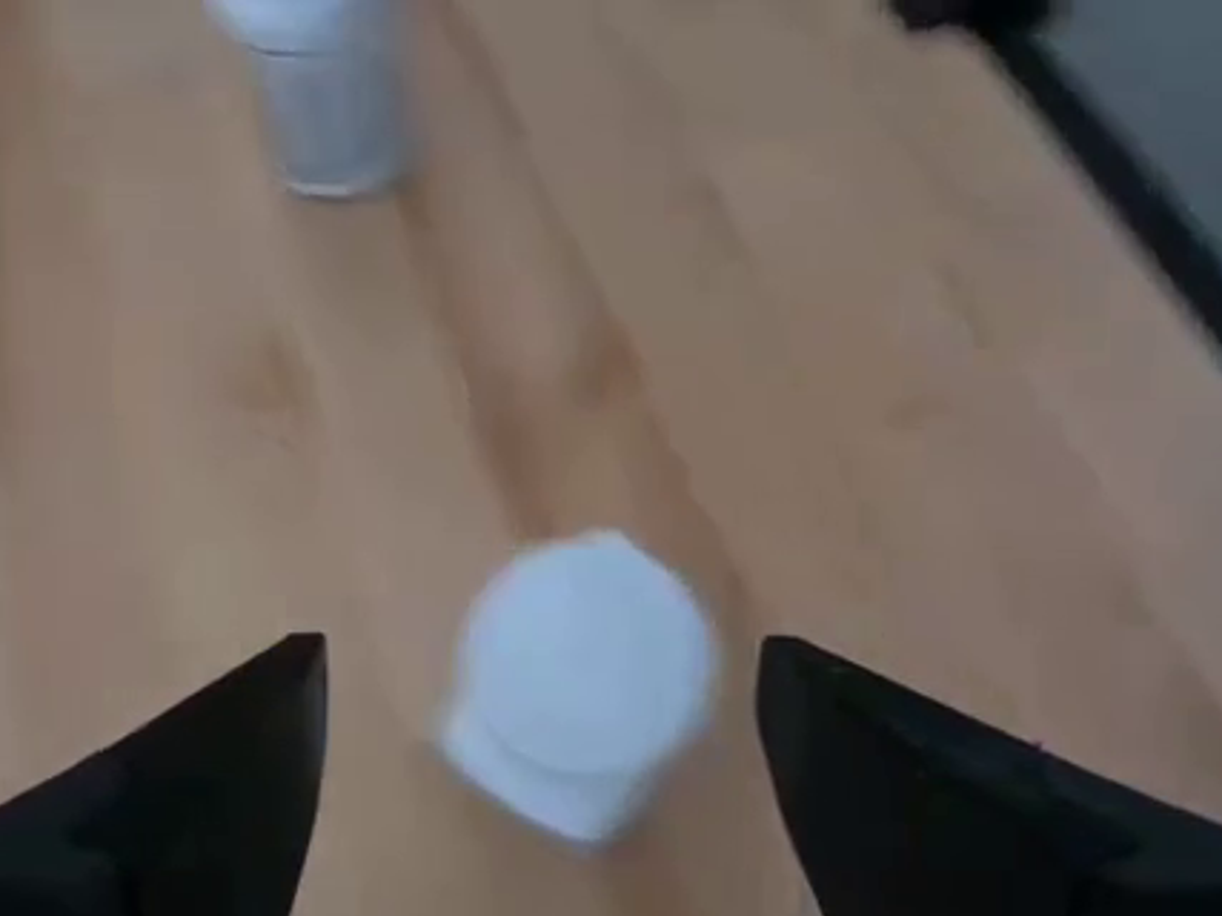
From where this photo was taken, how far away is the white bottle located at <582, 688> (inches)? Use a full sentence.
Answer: The white bottle located at <582, 688> is at a depth of 5.7 in.
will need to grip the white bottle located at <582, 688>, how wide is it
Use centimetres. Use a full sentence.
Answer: A grasp on the white bottle located at <582, 688> requires a jaw opening of about 4.0 cm.
